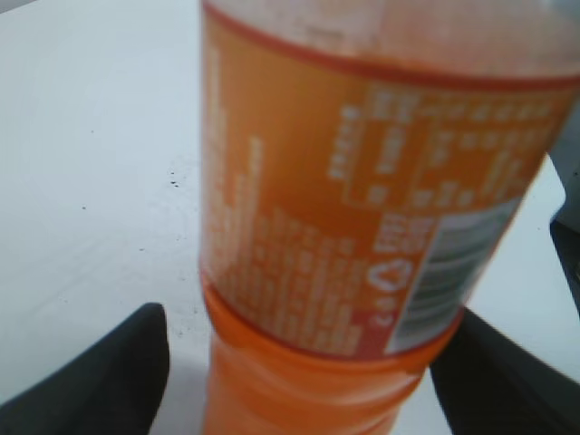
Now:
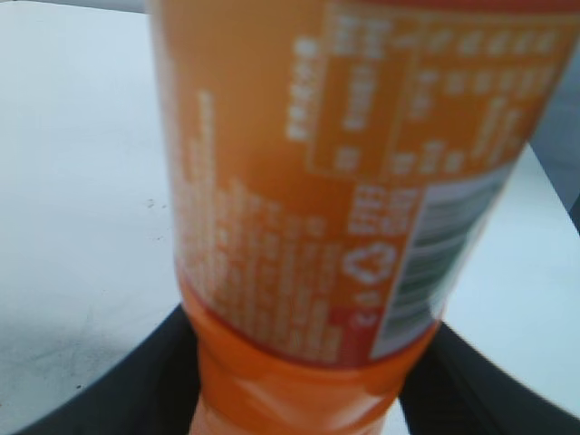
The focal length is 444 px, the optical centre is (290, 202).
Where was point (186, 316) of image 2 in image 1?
on the gripper
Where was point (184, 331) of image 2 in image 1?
on the gripper
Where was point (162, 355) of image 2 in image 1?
on the gripper
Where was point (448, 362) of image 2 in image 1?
on the gripper
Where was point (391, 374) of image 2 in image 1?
on the gripper
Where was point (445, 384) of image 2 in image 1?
on the gripper
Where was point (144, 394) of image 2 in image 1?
on the gripper
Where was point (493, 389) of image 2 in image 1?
on the gripper
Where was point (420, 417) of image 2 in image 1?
on the gripper
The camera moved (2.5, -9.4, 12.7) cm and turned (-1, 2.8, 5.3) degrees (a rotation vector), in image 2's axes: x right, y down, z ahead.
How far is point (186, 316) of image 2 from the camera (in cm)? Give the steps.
In image 1: it moves with the camera, so can't triangulate
Depth ≈ 10.7 cm
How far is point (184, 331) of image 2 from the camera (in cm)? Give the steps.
In image 1: it moves with the camera, so can't triangulate
Depth ≈ 10.0 cm
